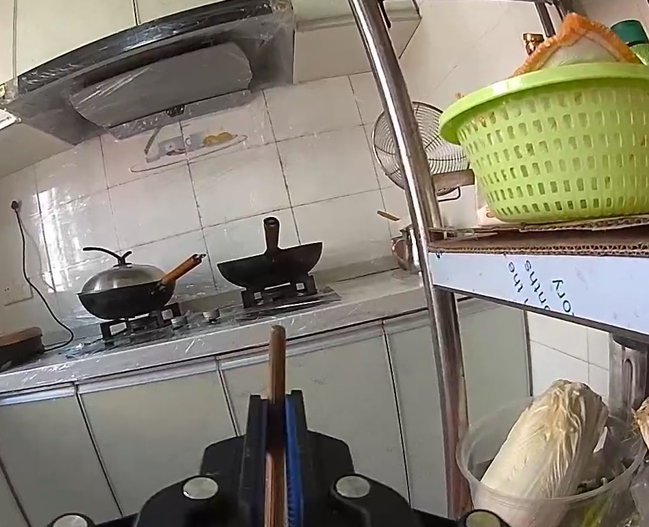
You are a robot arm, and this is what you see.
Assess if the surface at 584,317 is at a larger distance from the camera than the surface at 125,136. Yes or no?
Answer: no
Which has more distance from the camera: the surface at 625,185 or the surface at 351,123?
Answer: the surface at 351,123
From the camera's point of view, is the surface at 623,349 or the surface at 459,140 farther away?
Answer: the surface at 623,349
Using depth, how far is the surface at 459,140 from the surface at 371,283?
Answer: 0.941m
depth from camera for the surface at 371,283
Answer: 1.233m
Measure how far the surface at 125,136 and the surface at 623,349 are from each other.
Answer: 1.649m
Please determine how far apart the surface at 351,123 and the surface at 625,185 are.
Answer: 1.437m
